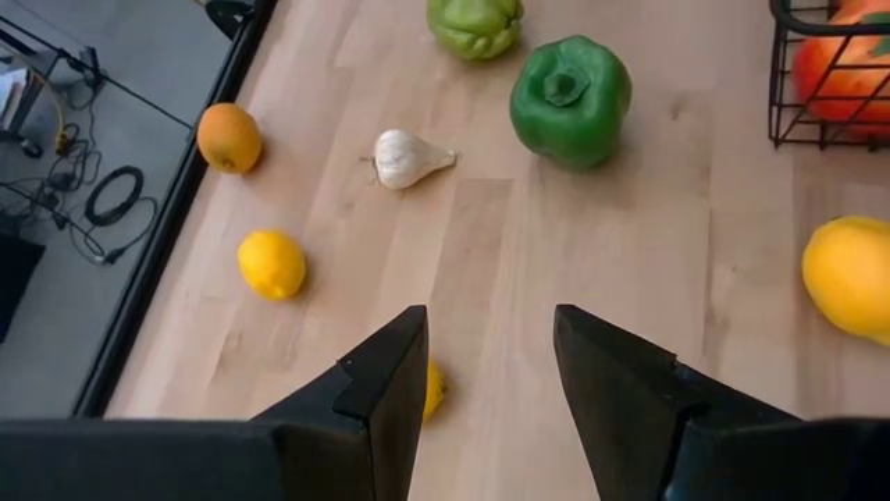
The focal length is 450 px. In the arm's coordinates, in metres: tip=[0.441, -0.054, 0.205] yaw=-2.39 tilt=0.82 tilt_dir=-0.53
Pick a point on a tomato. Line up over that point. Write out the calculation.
Tomato: pixel (851, 82)
Spot straight below the gripper: (560, 413)
Gap right in the image ≈ 0.185 m
Gap up in the image ≈ 0.165 m
Image right, in the arm's axes = (cos(yaw), sin(yaw)) = (cos(-2.39), sin(-2.39)) = (-0.731, -0.683)
Image up, in the arm's axes = (-sin(yaw), cos(yaw)) = (0.683, -0.731)
Move = gap right × image right + gap up × image up = 0.185 × (-0.731, -0.683) + 0.165 × (0.683, -0.731) = (-0.023, -0.247) m
Goal = tip + move = (0.441, -0.054) + (-0.023, -0.247) = (0.418, -0.301) m
Length of the move = √((-0.023)² + (-0.247)²) = 0.248 m
Lined up already (within 0.02 m)? 0.248 ≥ 0.02, so no
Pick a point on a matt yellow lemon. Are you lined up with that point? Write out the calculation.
Matt yellow lemon: pixel (844, 263)
Spot straight below the gripper: (560, 413)
Gap right in the image ≈ 0.156 m
Gap up in the image ≈ 0.064 m
Image right, in the arm's axes = (cos(yaw), sin(yaw)) = (cos(-2.39), sin(-2.39)) = (-0.731, -0.683)
Image up, in the arm's axes = (-sin(yaw), cos(yaw)) = (0.683, -0.731)
Move = gap right × image right + gap up × image up = 0.156 × (-0.731, -0.683) + 0.064 × (0.683, -0.731) = (-0.070, -0.153) m
Goal = tip + move = (0.441, -0.054) + (-0.070, -0.153) = (0.371, -0.207) m
Length of the move = √((-0.070)² + (-0.153)²) = 0.168 m
Lined up (within 0.02 m)? 0.168 ≥ 0.02, so no
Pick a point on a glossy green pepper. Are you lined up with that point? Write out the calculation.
Glossy green pepper: pixel (570, 98)
Spot straight below the gripper: (560, 413)
Gap right in the image ≈ 0.032 m
Gap up in the image ≈ 0.182 m
Image right, in the arm's axes = (cos(yaw), sin(yaw)) = (cos(-2.39), sin(-2.39)) = (-0.731, -0.683)
Image up, in the arm's axes = (-sin(yaw), cos(yaw)) = (0.683, -0.731)
Move = gap right × image right + gap up × image up = 0.032 × (-0.731, -0.683) + 0.182 × (0.683, -0.731) = (0.101, -0.155) m
Goal = tip + move = (0.441, -0.054) + (0.101, -0.155) = (0.542, -0.209) m
Length of the move = √(0.101² + (-0.155)²) = 0.185 m
Lined up (within 0.02 m)? 0.185 ≥ 0.02, so no
